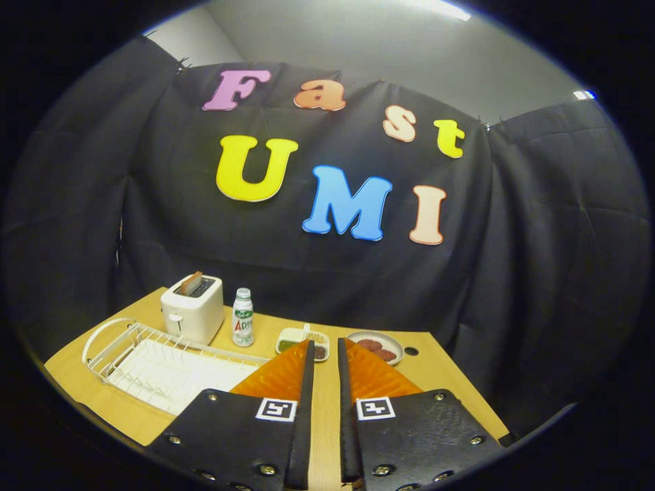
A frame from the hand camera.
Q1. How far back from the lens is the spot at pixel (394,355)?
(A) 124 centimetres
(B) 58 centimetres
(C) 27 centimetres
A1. (B)

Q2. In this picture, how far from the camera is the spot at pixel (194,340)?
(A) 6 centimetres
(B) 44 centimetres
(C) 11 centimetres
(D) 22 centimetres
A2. (B)

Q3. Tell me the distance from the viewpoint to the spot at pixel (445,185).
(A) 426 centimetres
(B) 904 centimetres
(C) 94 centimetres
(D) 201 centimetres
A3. (C)

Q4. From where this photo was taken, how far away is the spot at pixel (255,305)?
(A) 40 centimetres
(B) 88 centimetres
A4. (B)

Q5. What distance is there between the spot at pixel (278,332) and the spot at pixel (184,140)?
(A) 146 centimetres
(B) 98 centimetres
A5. (B)

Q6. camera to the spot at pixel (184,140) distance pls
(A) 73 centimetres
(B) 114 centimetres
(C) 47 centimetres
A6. (A)

